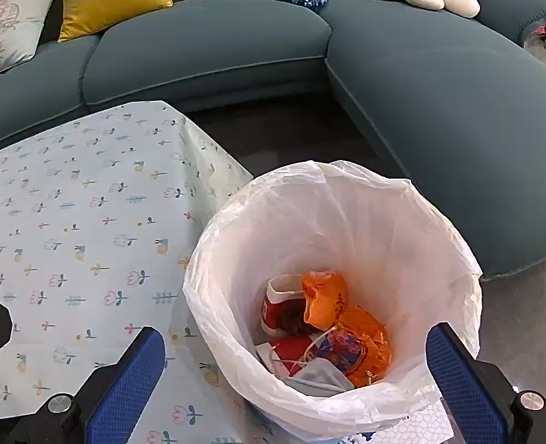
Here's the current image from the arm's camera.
Give me the direct distance from pixel column 261, row 26 to pixel column 169, row 147. I need it in cm. Roughly 62.2 centimeters in a straight line.
How far into the scene is pixel column 261, row 26, counting from the camera, in cm? Maybe 85.6 centimeters.
So how far away from us is pixel column 169, row 147 in this picture, in cm? Maybe 43.4 centimeters.
Estimate the camera's range to pixel column 61, row 356. I need it in cm. It's 25.9 centimeters away.
Range to pixel column 450, row 205, in cm? Estimated at 50.3 centimeters.
Pixel column 404, row 62 vs pixel column 61, row 13: is the first one farther from the camera? Answer yes or no. No.
From the camera, how far is pixel column 169, row 140, in cm? Roughly 44.4 centimeters.
How long would a straight line from pixel column 61, row 13 to pixel column 404, row 62 be, in cm? Close to 121.4 centimeters.
